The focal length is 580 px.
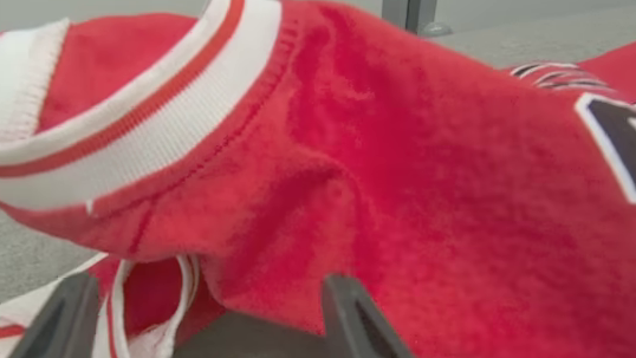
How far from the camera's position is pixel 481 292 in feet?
0.44

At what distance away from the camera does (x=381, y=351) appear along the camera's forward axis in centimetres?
8.7

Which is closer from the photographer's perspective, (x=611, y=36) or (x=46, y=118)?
(x=46, y=118)

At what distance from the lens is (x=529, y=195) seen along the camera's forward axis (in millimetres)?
128

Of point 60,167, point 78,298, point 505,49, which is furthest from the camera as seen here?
point 505,49

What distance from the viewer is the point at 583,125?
12.4 cm

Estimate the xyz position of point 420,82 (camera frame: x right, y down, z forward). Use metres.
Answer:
(0.022, -0.021, 0.135)

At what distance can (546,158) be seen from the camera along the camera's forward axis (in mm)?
126

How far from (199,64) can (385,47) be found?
43 millimetres

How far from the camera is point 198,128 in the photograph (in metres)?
0.12

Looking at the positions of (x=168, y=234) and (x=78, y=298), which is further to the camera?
(x=168, y=234)

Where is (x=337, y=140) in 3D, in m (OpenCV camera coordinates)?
(0.004, -0.009, 0.140)

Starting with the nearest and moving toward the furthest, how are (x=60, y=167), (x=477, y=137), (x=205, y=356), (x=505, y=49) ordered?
(x=60, y=167) < (x=477, y=137) < (x=205, y=356) < (x=505, y=49)

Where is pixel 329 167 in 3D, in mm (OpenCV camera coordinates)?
(2, -2, 130)

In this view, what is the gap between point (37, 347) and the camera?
78mm

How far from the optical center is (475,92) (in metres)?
0.13

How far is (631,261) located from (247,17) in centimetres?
9.4

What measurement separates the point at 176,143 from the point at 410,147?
5.3 centimetres

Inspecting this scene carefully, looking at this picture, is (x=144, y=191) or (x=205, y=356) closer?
(x=144, y=191)

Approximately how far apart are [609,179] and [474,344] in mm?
43

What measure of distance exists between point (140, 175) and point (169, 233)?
1.3 centimetres

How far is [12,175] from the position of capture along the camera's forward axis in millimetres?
109
